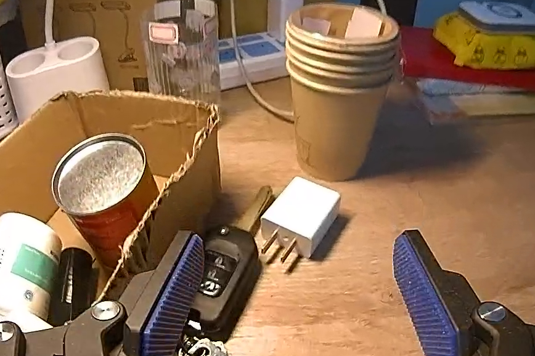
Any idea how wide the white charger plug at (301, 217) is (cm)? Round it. 4
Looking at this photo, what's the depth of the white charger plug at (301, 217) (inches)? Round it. 9
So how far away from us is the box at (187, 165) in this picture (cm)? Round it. 18
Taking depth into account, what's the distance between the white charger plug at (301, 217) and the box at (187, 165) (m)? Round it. 0.08
